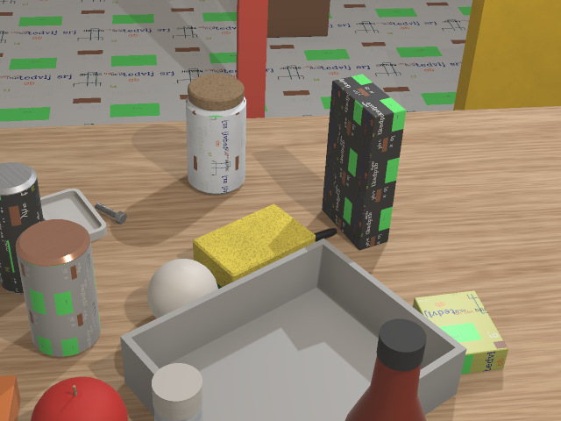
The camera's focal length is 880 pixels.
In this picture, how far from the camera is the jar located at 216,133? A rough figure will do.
About 101 cm
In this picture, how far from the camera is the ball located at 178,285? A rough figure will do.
About 84 cm
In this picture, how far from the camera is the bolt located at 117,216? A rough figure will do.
About 101 cm
